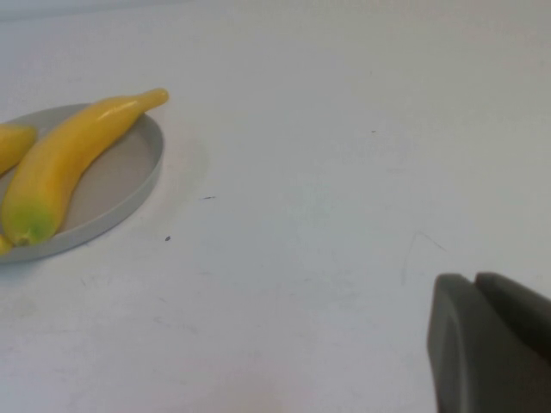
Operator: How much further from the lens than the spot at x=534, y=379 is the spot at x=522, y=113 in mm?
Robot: around 318 millimetres
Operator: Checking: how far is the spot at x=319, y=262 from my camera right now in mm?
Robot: around 297 millimetres
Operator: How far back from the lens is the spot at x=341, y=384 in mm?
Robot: around 240 millimetres
